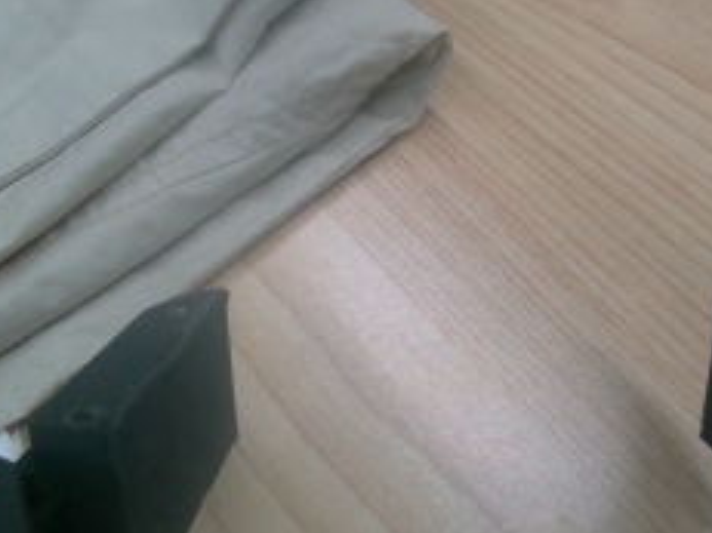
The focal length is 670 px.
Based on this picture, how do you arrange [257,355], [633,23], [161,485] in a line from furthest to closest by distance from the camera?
[633,23], [257,355], [161,485]

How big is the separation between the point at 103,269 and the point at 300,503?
5.5cm

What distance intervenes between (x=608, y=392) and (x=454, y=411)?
27 millimetres

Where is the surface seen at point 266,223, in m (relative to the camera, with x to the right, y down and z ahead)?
(-0.017, -0.008, 0.131)

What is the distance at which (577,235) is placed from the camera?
0.425 feet

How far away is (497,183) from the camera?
0.451ft

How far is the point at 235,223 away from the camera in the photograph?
0.438 feet

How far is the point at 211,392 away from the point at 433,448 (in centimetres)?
4.2

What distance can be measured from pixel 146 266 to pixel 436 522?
0.07 metres

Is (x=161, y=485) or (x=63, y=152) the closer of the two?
(x=161, y=485)

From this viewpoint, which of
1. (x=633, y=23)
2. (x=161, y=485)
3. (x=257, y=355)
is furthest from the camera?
(x=633, y=23)

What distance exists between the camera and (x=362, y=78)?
0.440 feet

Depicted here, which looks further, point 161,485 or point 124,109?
point 124,109

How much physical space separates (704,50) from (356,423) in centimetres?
12.0

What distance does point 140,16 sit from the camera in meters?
0.14

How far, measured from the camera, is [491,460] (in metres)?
0.11

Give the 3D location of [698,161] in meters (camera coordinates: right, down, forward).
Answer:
(0.073, -0.022, 0.137)

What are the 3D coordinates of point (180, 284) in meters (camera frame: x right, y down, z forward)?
(-0.032, 0.003, 0.126)

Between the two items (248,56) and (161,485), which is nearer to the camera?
(161,485)

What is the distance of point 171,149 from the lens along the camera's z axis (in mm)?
133

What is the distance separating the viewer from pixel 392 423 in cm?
11.3

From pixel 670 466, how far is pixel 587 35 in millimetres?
104

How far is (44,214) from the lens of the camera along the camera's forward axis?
12.2 cm
